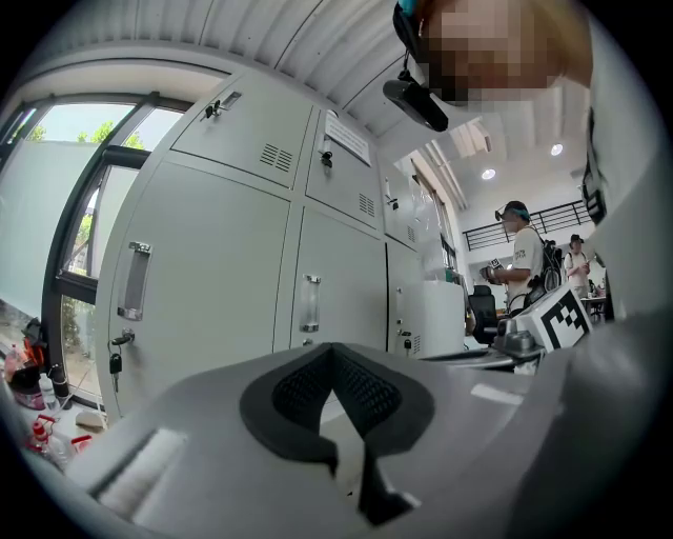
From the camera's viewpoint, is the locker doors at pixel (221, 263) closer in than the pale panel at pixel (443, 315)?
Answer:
yes
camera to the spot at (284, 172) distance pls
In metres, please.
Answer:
about 0.308 metres
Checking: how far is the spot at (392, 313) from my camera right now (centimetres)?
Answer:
about 45.8 centimetres
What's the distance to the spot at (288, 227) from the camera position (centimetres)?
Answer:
about 29.6 centimetres
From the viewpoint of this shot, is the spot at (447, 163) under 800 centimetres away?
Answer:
yes
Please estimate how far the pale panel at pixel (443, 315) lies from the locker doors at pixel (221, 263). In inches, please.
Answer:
about 33.4 inches
